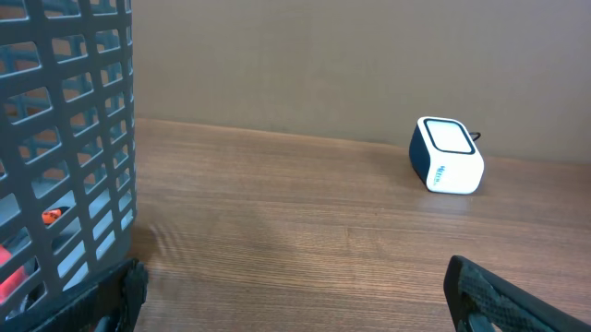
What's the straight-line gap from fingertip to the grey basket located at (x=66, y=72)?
That's about 17 centimetres.
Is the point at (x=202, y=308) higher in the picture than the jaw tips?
No.
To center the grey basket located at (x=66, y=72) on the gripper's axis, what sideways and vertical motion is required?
Go 13 centimetres to the left and 5 centimetres up.
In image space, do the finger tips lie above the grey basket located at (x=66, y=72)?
No.
